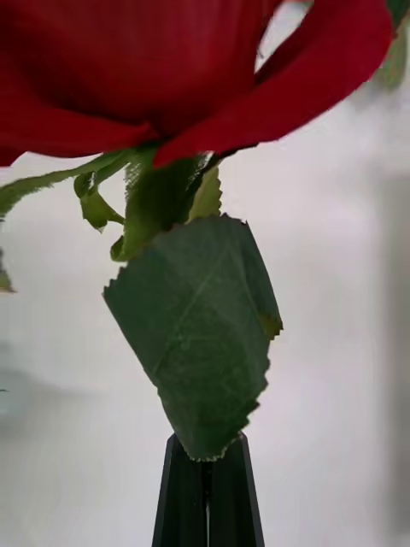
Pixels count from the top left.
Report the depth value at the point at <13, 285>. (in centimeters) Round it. Roughly 26 cm.
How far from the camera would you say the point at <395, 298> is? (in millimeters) I'd say 250 mm.
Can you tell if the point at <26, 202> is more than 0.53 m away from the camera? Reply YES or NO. NO
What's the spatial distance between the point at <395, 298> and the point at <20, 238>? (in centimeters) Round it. Roughly 29 cm in a straight line.
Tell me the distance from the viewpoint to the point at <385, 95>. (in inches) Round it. The depth is 9 in.
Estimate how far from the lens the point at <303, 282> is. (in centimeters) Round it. It's about 25 cm away.
